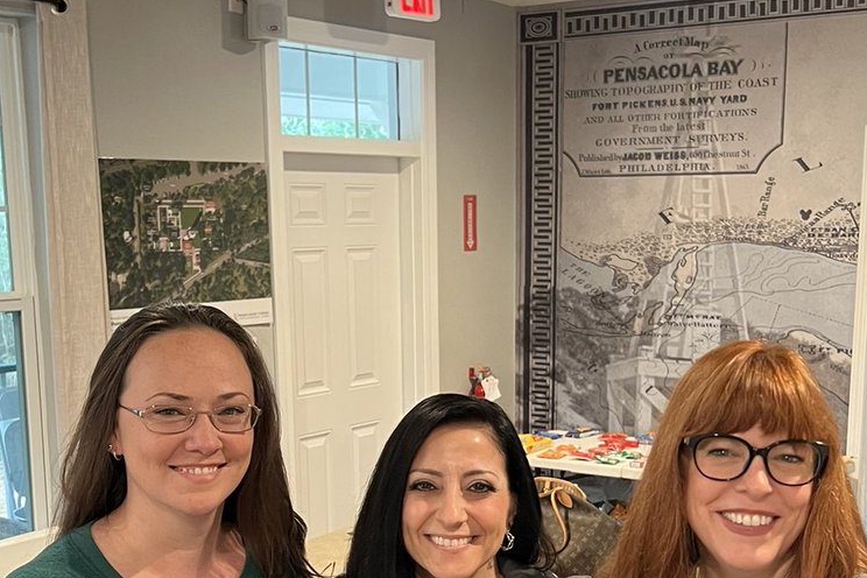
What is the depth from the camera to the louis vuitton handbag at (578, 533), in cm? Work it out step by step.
Opposite edges: (571, 481), (571, 577)
True span parallel to the image plane ≈ 20.0 cm
Span in pixels = 577 - 481 = 96 px
Focal length ≈ 1250 px
Depth = focal length × true span / span in pixels = 1250 × 20.0 / 96 = 260.4 cm
